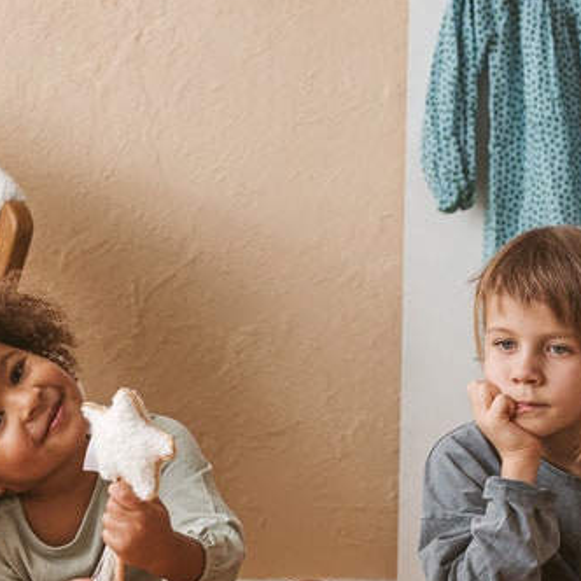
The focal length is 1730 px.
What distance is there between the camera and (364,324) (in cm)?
286

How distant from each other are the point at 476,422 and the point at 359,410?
3.36 ft

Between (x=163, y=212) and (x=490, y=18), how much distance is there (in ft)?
2.05

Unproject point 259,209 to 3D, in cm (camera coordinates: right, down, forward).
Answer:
(-5, -13, 287)

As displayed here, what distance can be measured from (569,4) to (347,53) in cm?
37

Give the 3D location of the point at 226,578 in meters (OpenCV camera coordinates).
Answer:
(-0.07, 0.31, 1.82)

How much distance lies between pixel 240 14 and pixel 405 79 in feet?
0.94

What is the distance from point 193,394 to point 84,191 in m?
0.38

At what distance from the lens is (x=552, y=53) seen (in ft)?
8.72

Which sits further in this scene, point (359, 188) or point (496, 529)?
point (359, 188)

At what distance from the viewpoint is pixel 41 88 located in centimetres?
288

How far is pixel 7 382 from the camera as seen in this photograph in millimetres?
1846

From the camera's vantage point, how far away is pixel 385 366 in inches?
113

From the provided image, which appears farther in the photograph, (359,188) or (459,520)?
(359,188)

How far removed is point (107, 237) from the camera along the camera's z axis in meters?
2.89

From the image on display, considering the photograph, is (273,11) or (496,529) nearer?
(496,529)

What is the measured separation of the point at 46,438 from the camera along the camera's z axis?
182cm

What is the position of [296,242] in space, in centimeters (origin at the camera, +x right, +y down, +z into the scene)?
(1, -8, 287)

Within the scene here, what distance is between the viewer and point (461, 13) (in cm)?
270

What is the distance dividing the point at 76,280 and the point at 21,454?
113cm

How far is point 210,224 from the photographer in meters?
2.88
